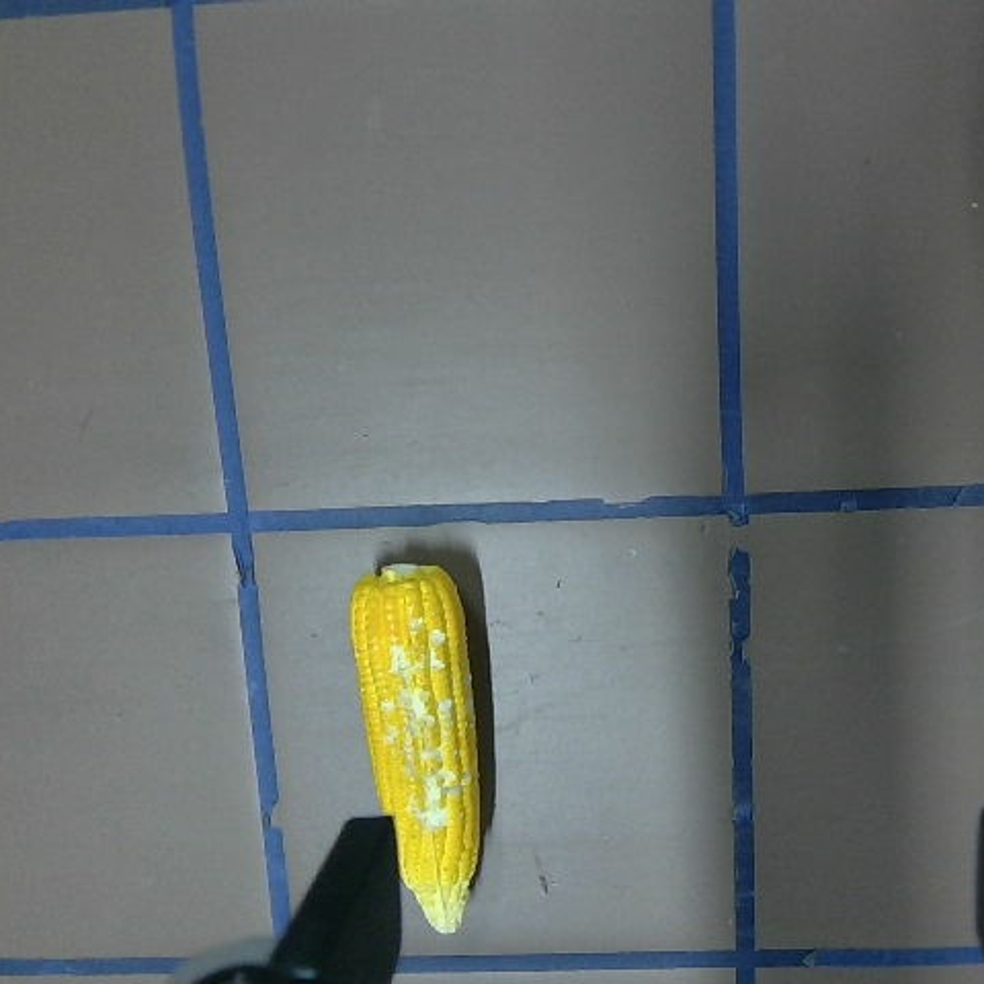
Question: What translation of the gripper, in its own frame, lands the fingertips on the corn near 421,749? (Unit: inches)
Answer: 3.7 to the left, 3.2 down and 9.9 forward

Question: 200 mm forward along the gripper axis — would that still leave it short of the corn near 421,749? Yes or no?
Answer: Yes

